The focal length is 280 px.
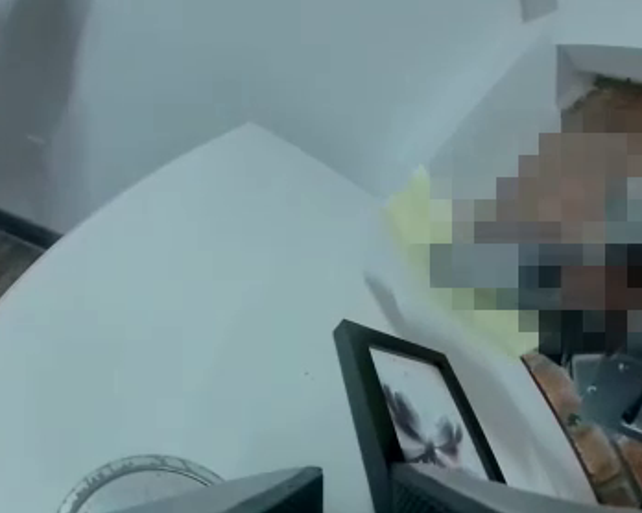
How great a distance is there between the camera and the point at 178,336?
0.384 ft

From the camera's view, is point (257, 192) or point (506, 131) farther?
point (506, 131)

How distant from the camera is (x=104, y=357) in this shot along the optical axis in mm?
91

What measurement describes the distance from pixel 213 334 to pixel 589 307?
18.8 cm

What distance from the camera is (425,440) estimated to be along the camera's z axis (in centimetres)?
12.6

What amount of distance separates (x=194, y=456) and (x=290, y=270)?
0.150 metres

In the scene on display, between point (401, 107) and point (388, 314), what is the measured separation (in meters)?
0.687

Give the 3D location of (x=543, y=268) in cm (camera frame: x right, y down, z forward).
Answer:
(10.7, 0.0, 11.3)

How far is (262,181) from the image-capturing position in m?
0.342

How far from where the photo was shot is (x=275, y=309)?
0.168 metres

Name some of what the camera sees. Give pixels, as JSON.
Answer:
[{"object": "clear ring", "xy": [130, 486]}]

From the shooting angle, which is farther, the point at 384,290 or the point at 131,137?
the point at 131,137

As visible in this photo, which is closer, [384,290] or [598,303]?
[598,303]

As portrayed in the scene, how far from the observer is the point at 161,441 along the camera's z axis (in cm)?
7.7

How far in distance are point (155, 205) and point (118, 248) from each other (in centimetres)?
5.7

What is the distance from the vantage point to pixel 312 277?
22.3 cm

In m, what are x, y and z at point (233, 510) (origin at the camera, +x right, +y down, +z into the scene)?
(-0.027, 0.066, 0.055)

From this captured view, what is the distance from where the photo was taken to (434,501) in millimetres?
55
